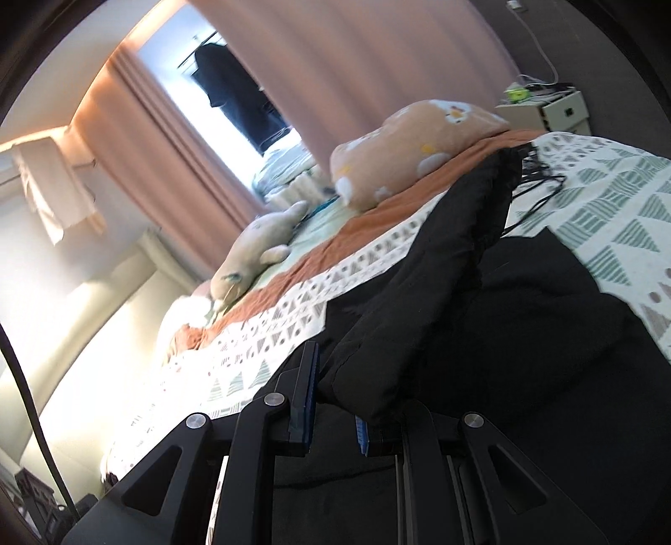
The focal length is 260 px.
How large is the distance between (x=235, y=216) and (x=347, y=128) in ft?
2.477

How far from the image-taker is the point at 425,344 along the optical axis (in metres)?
0.073

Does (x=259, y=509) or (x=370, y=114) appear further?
(x=370, y=114)

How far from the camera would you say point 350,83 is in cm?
105.7

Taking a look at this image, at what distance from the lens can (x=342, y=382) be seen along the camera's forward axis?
8.1 centimetres

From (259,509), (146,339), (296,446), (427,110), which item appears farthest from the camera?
(146,339)

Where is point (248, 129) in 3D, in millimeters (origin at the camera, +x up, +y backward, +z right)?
(1039, -1471, -582)

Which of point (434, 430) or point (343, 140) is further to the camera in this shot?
point (343, 140)

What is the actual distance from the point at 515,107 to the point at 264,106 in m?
1.488

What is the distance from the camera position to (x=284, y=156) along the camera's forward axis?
5.218 ft

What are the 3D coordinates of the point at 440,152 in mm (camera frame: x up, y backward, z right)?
(448, -762, 341)

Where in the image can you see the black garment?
(420, 294)

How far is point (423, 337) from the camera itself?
2.89 inches

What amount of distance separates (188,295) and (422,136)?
153.4 cm

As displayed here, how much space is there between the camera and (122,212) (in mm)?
1358

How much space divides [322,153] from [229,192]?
0.534 metres

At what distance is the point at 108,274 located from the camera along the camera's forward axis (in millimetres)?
1088

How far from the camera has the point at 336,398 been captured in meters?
0.084
